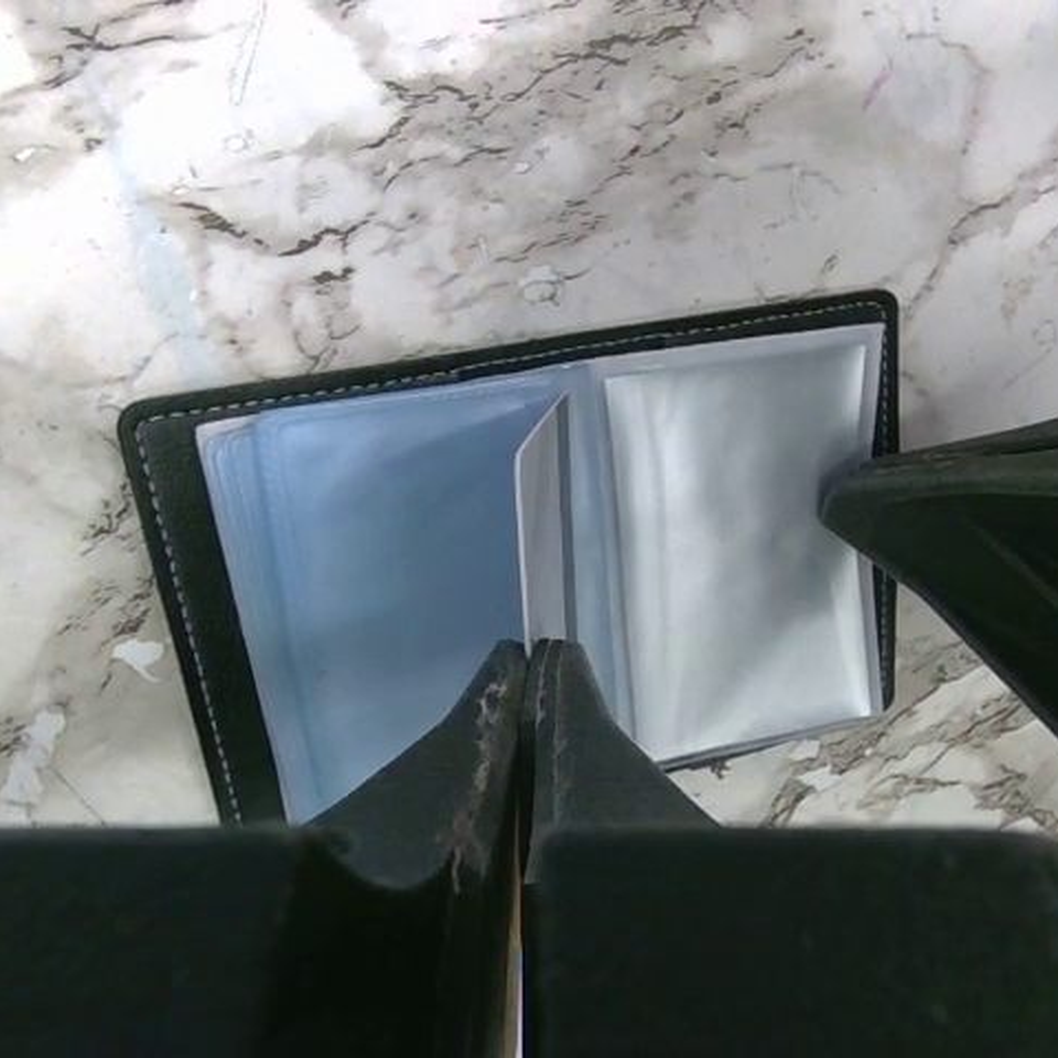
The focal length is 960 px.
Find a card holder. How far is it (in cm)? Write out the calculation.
Location: (404, 512)
Opposite edges: (171, 617), (816, 521)
Size in pixels = sqrt((816 - 171)**2 + (617 - 521)**2) = 652 px
Actual size ~ 13.6 cm
Distance from the camera = focal length * actual size / size in pixels = 960 * 13.6 / 652 = 20.0 cm
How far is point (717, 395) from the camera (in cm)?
20.0
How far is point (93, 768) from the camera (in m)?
0.177
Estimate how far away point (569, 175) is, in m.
0.177
